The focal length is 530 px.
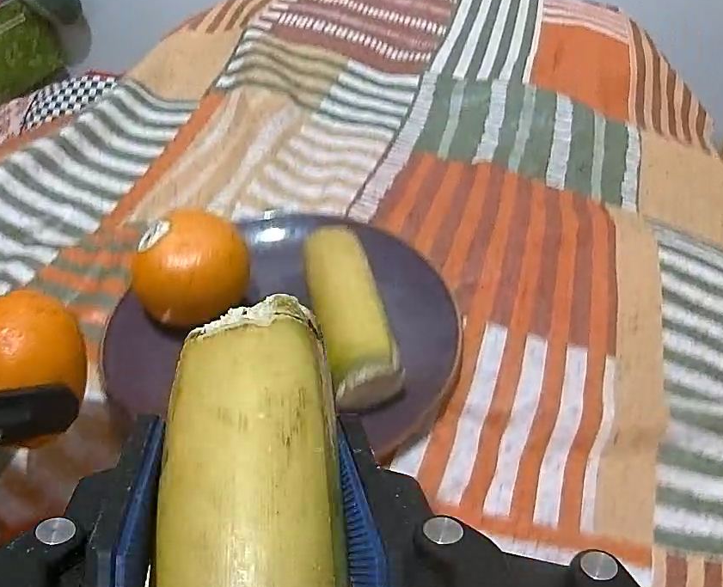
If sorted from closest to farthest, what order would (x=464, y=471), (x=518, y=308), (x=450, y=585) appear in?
(x=450, y=585)
(x=464, y=471)
(x=518, y=308)

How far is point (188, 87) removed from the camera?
48.6cm

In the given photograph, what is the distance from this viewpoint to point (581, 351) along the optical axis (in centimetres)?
27.3

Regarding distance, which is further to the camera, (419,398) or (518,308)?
(518,308)

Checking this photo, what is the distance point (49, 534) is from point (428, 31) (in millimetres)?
596

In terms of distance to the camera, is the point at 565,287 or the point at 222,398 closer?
the point at 222,398

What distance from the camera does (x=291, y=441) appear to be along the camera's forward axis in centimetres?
9.7

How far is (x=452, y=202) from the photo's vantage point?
0.379 meters

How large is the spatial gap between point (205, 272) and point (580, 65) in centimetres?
46.8

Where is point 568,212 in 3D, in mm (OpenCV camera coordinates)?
(153, -57, 365)

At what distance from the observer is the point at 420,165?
0.417 metres

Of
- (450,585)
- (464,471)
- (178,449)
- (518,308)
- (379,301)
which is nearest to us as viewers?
(450,585)

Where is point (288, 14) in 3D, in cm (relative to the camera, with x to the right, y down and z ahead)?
(-6.8, -31.2, 53.3)

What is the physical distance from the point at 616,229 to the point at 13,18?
5.284ft

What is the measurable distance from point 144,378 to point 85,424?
0.040 metres

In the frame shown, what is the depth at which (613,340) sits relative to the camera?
0.280 meters

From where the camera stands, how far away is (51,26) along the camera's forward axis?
1.304m

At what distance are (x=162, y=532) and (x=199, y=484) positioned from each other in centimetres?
1.1

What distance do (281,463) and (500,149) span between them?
15.68 inches

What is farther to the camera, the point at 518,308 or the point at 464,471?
the point at 518,308

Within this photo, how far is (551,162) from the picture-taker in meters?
0.420

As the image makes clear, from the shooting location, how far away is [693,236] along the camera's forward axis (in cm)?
37.6

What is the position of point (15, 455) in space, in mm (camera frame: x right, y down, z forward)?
(-168, 83, 215)
